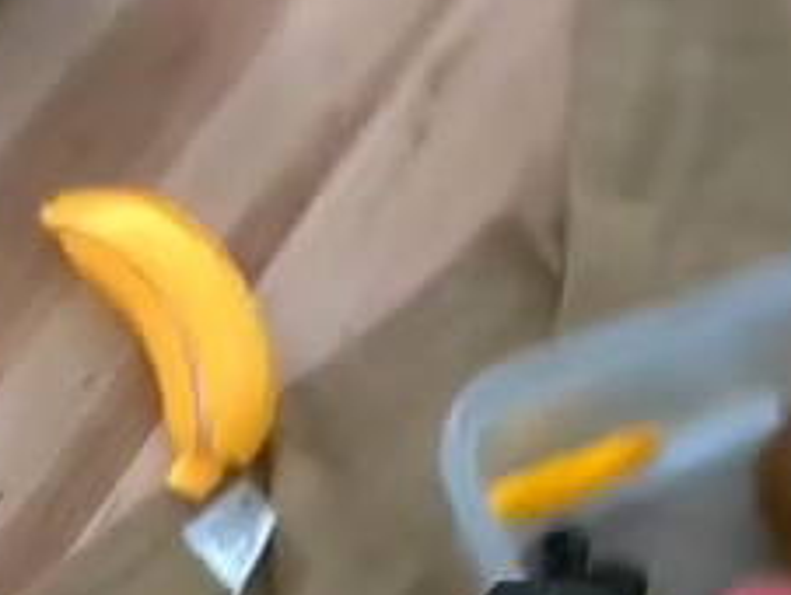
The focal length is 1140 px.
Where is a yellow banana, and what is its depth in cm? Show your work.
Location: (145, 253)
Edge pixels: (115, 189), (247, 463)
Size in the image = √((247 − 115)² + (463 − 189)²) = 304 px
Physical size ≈ 8.9 cm
Depth = focal length × physical size ÷ size in the image = 1140 × 8.9 ÷ 304 = 33.4 cm
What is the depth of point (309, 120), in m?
0.38
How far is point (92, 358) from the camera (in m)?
0.34
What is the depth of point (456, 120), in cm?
39.7
